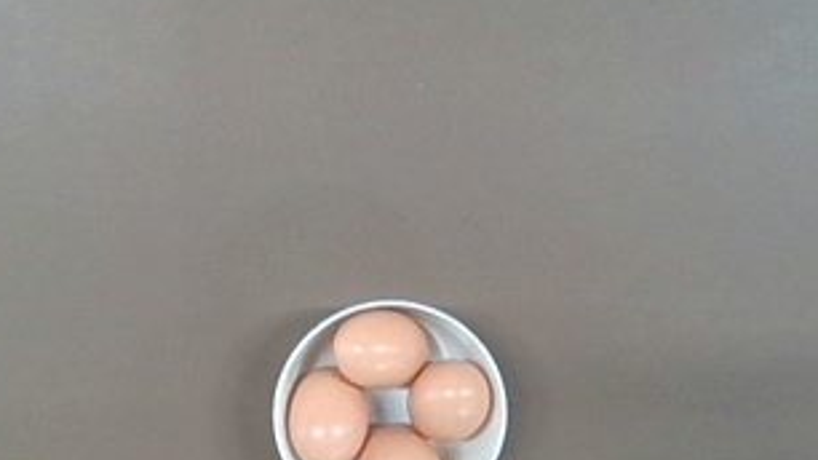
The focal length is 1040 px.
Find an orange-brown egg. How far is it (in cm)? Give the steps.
Location: (327, 410)
Edges: (287, 419), (367, 419)
Size in the image = 367 − 287 = 80 px
True size ≈ 4.2 cm
Depth = focal length × true size ÷ size in the image = 1040 × 4.2 ÷ 80 = 54.6 cm
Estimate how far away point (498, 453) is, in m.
0.547
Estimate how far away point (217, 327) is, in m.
0.571
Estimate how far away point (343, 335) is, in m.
0.545
